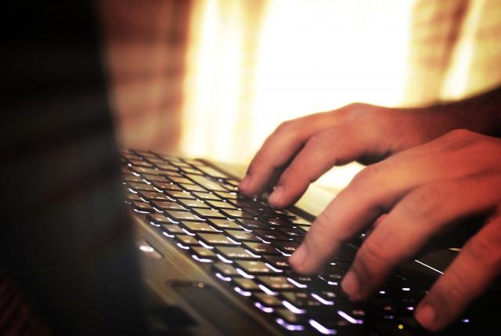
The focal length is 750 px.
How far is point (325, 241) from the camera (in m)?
0.268
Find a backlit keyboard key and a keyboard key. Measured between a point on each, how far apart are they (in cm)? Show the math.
Backlit keyboard key: pixel (215, 239), depth ≈ 27.3 cm
Keyboard key: pixel (234, 252), depth ≈ 26.3 cm
Offset in the image plane ≈ 0.8 cm
Depth offset = 27.3 - 26.3 = 1.0 cm
Distance = √(offset in the image plane² + depth offset²) = √(0.8² + 1.0²) = 1.3 cm
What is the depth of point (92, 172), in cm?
19.9
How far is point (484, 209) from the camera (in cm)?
27.3
